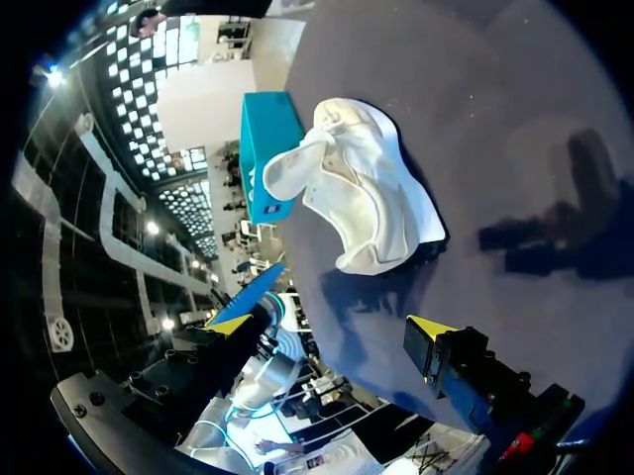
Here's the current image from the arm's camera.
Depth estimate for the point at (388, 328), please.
35.5 cm.

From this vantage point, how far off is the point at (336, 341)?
63.3 cm.

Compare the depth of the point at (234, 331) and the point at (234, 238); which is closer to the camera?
The point at (234, 331).

